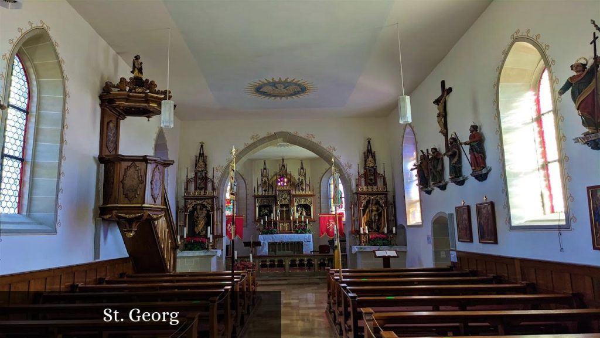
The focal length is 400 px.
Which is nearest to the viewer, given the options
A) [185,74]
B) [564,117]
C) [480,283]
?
[564,117]

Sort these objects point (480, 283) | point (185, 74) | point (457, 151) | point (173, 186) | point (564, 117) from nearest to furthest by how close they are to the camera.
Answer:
1. point (564, 117)
2. point (480, 283)
3. point (457, 151)
4. point (185, 74)
5. point (173, 186)

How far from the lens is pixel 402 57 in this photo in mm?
9305

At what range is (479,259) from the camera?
775 centimetres

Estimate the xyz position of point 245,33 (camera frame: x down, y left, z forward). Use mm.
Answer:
(-2684, 1072, 7938)

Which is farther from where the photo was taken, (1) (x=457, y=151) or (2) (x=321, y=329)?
(1) (x=457, y=151)

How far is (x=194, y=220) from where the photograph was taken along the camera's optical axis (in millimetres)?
13250

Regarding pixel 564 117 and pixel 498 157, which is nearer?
pixel 564 117

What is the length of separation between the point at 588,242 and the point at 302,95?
8.18 metres

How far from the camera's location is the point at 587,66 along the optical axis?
190 inches

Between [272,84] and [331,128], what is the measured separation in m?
3.86

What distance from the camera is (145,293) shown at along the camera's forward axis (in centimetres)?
518

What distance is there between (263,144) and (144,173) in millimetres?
7174

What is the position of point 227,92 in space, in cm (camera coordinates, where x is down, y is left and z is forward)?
(-216, 204, 1131)

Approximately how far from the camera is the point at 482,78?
7562 millimetres

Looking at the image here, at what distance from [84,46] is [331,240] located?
11.0 metres

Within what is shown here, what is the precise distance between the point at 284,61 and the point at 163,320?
6.91 metres

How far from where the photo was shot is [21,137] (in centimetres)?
621

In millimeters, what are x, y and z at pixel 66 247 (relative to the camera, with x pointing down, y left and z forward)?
(1262, 3738, 6422)

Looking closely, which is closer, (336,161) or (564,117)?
(564,117)

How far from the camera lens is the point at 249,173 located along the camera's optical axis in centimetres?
2144

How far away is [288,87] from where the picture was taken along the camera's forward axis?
11.1m

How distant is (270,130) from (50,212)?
8.50m
